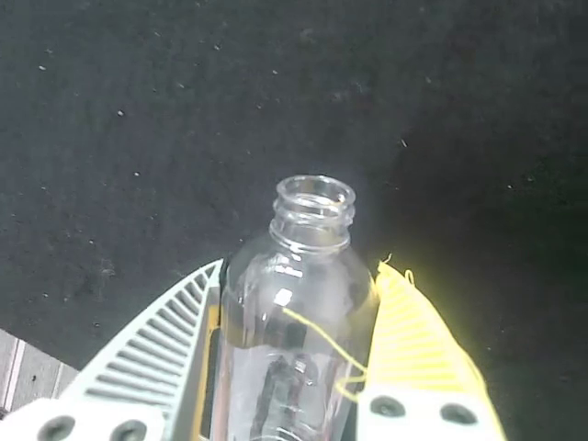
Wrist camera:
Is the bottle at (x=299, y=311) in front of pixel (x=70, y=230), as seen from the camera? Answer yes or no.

Yes.

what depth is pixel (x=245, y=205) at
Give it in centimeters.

Around 19.5 centimeters.

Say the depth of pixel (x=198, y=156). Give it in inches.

Around 7.8 inches.

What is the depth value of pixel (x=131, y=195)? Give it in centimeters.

Around 21.3 centimeters.

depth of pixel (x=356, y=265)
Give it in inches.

Around 4.6 inches.

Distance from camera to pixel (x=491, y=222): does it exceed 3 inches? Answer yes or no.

Yes.

